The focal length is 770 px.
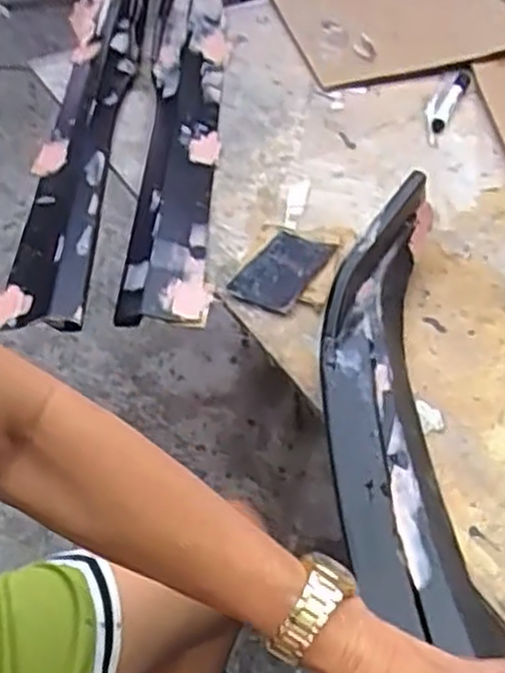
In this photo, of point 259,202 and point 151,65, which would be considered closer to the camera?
point 259,202

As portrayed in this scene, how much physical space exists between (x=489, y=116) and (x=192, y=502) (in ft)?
2.427

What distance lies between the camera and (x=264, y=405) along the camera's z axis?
143.8 cm

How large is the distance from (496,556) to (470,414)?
13.7 centimetres

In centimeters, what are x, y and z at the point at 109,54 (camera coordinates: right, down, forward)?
(-19.3, -38.2, 110.1)

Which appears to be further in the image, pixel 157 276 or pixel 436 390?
pixel 157 276

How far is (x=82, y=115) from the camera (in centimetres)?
99.2

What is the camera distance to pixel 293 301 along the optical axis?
0.761m

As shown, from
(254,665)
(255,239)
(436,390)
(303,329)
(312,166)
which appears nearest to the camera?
(436,390)

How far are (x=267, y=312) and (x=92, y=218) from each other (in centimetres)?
23.9

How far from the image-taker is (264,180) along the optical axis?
2.992ft

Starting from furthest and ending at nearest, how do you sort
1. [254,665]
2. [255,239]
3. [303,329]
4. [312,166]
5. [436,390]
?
[254,665] > [312,166] > [255,239] > [303,329] > [436,390]

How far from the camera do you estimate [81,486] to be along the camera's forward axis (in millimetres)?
407

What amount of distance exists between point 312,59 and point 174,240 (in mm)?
422

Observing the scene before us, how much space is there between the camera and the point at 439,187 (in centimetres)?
91.4

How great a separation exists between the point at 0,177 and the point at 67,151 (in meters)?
1.110

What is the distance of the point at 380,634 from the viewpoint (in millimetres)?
444

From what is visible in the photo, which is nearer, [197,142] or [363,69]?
[197,142]

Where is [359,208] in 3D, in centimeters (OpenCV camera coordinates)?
(12.2, -14.5, 88.4)

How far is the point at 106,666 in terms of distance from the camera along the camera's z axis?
58.2cm

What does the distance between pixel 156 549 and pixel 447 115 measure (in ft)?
2.575

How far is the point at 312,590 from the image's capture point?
0.428 m

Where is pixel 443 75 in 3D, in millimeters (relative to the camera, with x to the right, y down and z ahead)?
(256, -348, 1046)
